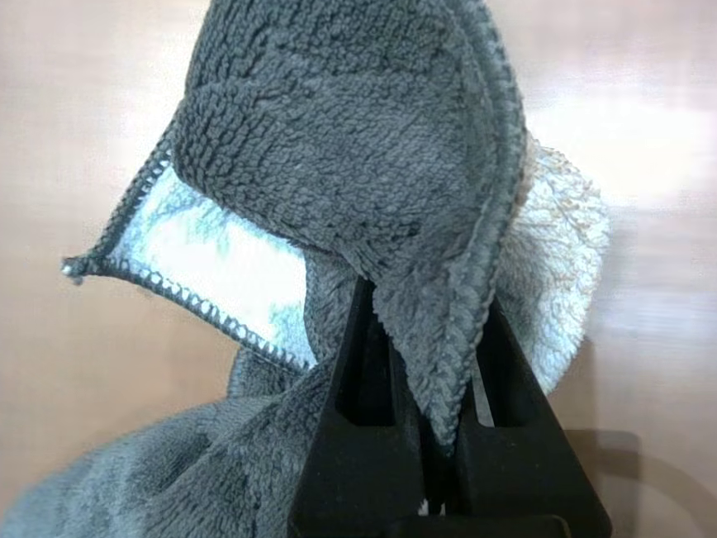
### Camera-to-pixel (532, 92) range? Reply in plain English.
Somewhere near 6 in.

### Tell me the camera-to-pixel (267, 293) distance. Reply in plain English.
It's roughly 6 in from the lens.

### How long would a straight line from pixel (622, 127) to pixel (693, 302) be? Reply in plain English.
roughly 2 in

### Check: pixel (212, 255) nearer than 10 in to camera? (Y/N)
Y.

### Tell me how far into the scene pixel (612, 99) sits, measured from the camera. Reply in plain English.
Pixel (612, 99) sits about 6 in away.

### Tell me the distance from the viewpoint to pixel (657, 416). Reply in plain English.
The camera is 6 in from pixel (657, 416).

